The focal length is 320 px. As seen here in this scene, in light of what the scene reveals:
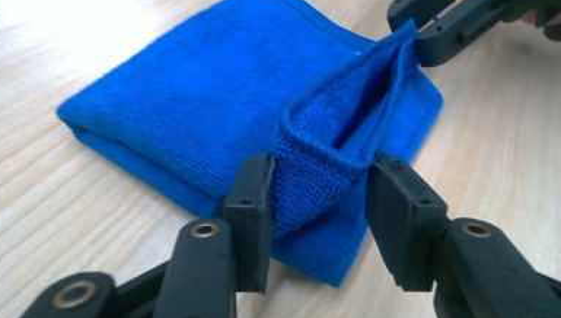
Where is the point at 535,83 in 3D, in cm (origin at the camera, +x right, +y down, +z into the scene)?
(18.3, -5.4, 22.2)

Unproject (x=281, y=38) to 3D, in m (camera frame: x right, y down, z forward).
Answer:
(0.001, -0.071, 0.187)

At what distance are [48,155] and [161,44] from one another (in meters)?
0.07

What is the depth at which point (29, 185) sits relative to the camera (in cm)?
13.5

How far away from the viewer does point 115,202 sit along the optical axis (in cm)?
13.5

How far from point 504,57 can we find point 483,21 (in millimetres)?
111

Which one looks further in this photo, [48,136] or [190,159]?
[48,136]

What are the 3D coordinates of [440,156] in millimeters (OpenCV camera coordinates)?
(88, -1, 171)

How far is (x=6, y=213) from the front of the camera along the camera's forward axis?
127 mm

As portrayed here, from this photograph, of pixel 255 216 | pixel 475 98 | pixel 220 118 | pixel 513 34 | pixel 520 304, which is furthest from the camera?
pixel 513 34

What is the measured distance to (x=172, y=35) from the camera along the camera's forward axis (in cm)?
16.6

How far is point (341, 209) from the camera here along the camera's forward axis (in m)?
0.12

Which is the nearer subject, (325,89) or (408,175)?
(408,175)

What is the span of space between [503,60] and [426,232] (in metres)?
0.23

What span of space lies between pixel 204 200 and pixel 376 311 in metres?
0.08

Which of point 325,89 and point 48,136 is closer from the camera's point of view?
point 325,89

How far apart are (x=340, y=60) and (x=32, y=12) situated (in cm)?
19.5

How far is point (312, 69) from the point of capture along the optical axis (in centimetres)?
18.0

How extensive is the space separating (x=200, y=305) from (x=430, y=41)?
6.29 inches

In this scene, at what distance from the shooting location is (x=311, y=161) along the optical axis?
93 mm

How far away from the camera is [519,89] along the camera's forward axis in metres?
0.21

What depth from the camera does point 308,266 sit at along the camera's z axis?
4.70 inches

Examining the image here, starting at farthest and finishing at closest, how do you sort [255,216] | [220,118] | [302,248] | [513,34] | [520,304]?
[513,34] > [220,118] > [302,248] > [255,216] > [520,304]
